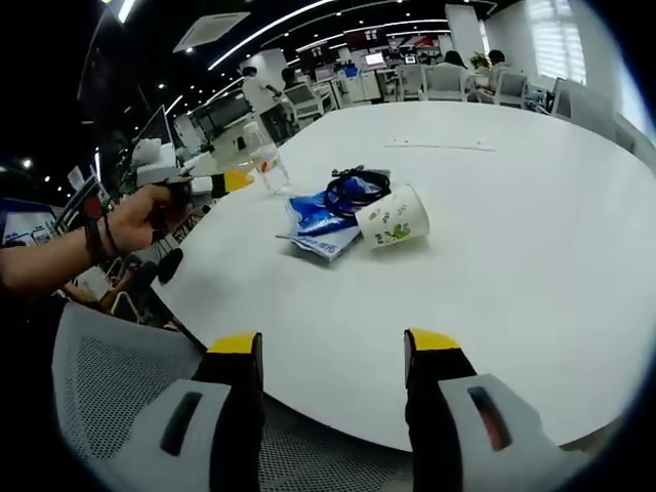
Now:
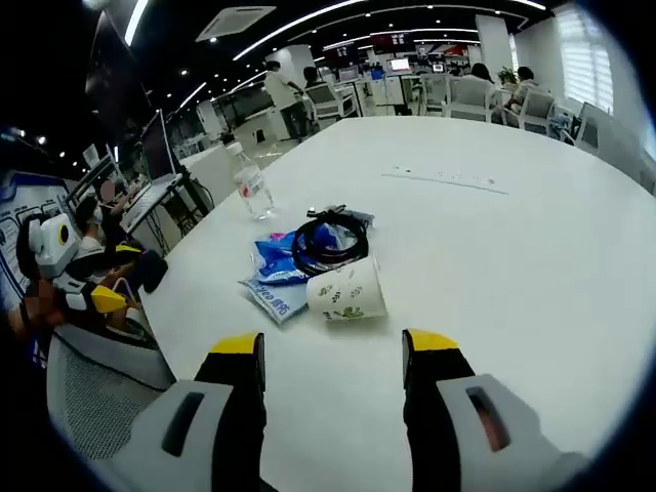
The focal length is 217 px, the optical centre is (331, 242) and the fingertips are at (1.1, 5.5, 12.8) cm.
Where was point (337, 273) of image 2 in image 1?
[381, 201]
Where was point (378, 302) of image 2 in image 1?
[421, 217]
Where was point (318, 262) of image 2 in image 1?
[353, 207]
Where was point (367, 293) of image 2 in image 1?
[411, 210]
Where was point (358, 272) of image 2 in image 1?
[399, 194]
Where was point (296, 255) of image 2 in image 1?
[331, 206]
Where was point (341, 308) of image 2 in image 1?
[391, 226]
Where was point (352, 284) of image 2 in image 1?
[397, 203]
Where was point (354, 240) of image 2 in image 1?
[378, 189]
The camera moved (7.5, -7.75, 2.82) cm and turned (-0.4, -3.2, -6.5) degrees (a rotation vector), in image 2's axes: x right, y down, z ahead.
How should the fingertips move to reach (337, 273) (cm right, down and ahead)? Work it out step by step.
Match in image 1: (381, 201)
Lens distortion: small
Without the rotation = (381, 201) rotated by (0.4, 3.2, 6.5) degrees = (399, 206)
Parallax in y = 206 - 273 = -67 px
Pixels from centre = 206 - 242 = -36 px
Depth = (focal length * move down - pixels from centre * move ahead) / parallax = (217 * (-7.75) - (-36) * 2.82) / (-67) = (-1681.75 - (-101.52)) / (-67) = -1580.23 / (-67) = 23.6 cm
Right of the camera = (x - centre x) * depth / focal length = (337 - 331) * 23.6 / 217 = 0.7 cm
Down from the camera = (y - centre y) * depth / focal length = (273 - 242) * 23.6 / 217 = 3.4 cm
Offset = (right, down, depth) - fingertips = (0.7, 3.4, 23.6) - (1.1, 5.5, 12.8) = (-0.4, -2.1, 10.8) cm
Between the fingers? no
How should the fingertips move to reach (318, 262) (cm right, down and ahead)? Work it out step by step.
Match in image 1: (353, 207)
Lens distortion: small
Without the rotation = (353, 207) rotated by (0.4, 3.2, 6.5) degrees = (369, 209)
Parallax in y = 209 - 262 = -53 px
Pixels from centre = 209 - 242 = -33 px
Depth = (focal length * move down - pixels from centre * move ahead) / parallax = (217 * (-7.75) - (-33) * 2.82) / (-53) = (-1681.75 - (-93.06)) / (-53) = -1588.69 / (-53) = 30.0 cm
Right of the camera = (x - centre x) * depth / focal length = (318 - 331) * 30.0 / 217 = -1.8 cm
Down from the camera = (y - centre y) * depth / focal length = (262 - 242) * 30.0 / 217 = 2.8 cm
Offset = (right, down, depth) - fingertips = (-1.8, 2.8, 30.0) - (1.1, 5.5, 12.8) = (-2.9, -2.7, 17.2) cm
Between the fingers? no
